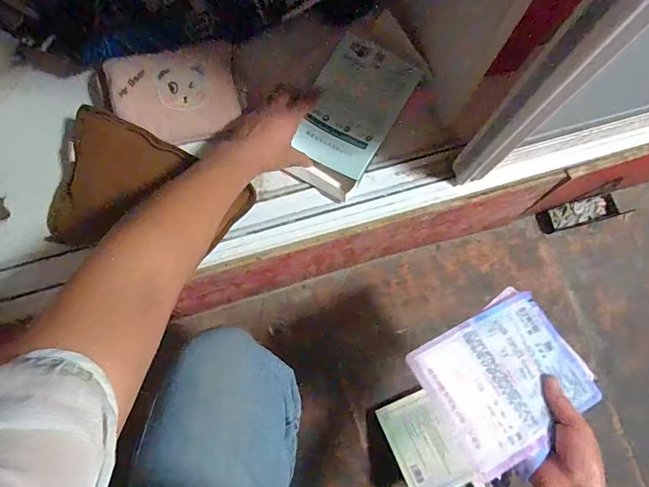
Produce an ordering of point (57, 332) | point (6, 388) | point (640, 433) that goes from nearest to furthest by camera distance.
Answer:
point (6, 388)
point (57, 332)
point (640, 433)

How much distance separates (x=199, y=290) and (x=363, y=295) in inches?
11.51

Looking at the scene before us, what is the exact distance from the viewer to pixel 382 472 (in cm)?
65.5

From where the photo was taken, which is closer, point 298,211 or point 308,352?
point 298,211

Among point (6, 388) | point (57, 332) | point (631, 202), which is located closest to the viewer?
point (6, 388)

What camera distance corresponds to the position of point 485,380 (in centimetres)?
41.5

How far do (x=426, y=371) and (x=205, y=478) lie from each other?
244mm

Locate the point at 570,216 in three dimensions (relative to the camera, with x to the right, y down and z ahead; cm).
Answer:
(46.6, -5.2, 76.6)

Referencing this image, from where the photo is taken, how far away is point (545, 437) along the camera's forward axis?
0.391m

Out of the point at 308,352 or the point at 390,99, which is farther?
the point at 308,352

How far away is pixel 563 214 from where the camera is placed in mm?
767

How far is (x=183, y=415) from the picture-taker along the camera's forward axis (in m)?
0.414

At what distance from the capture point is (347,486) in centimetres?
66.0

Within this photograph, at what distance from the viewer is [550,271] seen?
0.756 metres

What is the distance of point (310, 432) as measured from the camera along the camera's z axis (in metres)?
0.690

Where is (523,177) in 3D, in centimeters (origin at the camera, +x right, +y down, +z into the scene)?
(27.8, -9.3, 56.4)

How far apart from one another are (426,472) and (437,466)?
19 mm

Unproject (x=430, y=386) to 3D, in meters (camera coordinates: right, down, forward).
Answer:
(0.108, 0.147, 0.415)

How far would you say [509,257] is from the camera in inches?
29.90

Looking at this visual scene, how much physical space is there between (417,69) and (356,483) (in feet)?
2.095

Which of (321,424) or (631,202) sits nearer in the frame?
(321,424)

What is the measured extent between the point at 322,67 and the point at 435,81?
0.509 ft

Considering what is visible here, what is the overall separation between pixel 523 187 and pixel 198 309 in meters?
0.537
